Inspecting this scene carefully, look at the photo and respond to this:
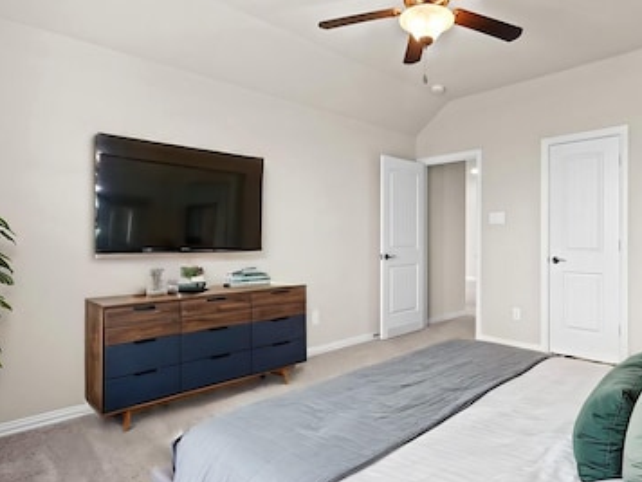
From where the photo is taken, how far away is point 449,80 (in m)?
4.57

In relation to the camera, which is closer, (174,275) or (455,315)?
(174,275)

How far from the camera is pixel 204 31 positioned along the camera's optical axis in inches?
136

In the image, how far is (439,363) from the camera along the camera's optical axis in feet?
7.37

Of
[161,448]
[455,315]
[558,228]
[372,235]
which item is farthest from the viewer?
[455,315]

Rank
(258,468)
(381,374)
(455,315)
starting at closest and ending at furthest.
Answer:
(258,468) < (381,374) < (455,315)

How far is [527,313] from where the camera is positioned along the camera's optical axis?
4.50 meters

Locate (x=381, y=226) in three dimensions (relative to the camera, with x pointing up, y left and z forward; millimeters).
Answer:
(163, -722, 5225)

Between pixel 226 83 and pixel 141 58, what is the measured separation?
27.4 inches

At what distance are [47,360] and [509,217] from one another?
413 centimetres

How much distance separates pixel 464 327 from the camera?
5.80 metres

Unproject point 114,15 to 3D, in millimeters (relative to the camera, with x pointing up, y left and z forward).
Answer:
(1472, 1320, 3188)

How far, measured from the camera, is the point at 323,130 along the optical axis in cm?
476

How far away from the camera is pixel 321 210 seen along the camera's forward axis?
4.76 metres

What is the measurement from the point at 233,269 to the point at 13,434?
5.91 ft

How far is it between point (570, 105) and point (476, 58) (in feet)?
3.40

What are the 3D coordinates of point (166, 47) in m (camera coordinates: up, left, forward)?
(1.41, 1.10, 3.53)

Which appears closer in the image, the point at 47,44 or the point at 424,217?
the point at 47,44

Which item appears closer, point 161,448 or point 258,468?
point 258,468

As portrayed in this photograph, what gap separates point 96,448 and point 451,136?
4.43 metres

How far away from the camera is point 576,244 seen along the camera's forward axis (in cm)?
412

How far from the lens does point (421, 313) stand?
224 inches

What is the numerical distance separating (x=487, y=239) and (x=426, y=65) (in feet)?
6.30
